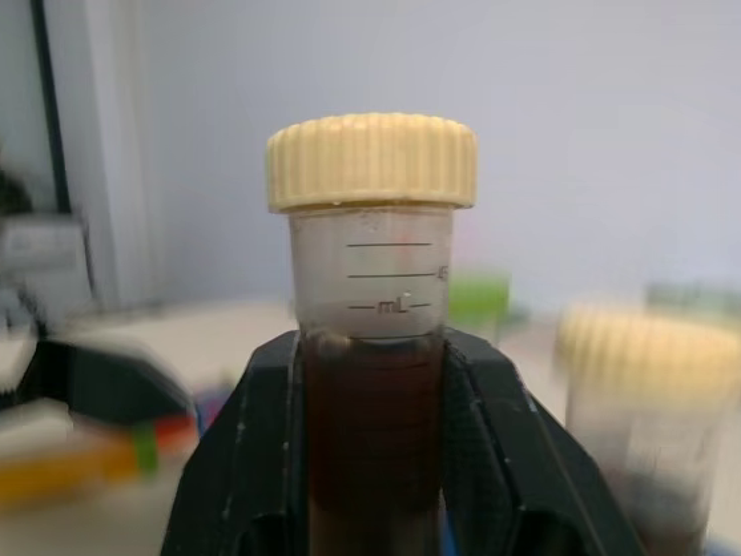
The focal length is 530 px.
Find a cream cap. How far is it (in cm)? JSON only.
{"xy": [369, 156], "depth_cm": 6.9}
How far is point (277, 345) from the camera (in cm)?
8.8
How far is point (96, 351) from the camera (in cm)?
16.5
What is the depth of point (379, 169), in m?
0.069
